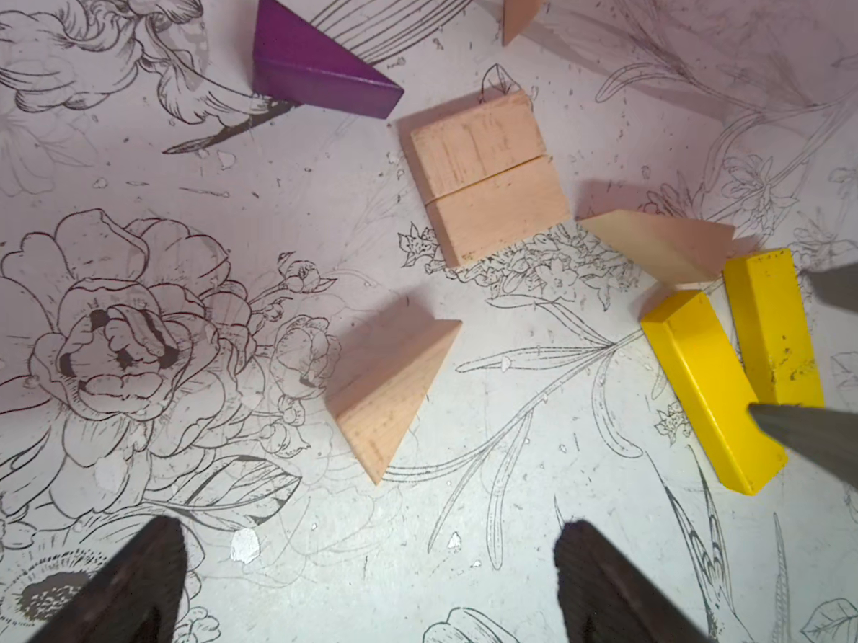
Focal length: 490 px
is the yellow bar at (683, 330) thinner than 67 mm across yes
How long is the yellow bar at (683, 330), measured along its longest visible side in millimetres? 97 mm
